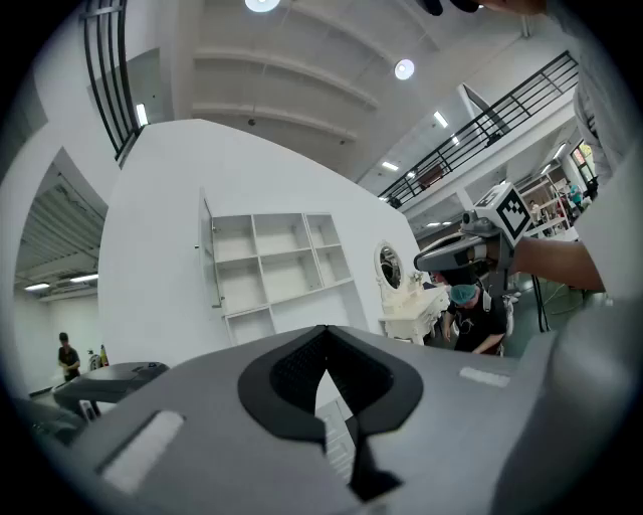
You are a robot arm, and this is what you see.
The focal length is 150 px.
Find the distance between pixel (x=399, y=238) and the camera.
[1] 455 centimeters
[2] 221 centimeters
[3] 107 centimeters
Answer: [2]
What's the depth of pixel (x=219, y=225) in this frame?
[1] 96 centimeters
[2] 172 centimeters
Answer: [1]
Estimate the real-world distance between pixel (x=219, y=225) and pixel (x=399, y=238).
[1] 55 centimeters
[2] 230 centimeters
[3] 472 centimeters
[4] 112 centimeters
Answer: [2]
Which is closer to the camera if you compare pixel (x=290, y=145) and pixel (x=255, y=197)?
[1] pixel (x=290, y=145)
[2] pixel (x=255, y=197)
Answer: [2]
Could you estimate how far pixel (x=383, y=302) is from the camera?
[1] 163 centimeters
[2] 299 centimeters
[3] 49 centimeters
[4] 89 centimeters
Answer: [1]
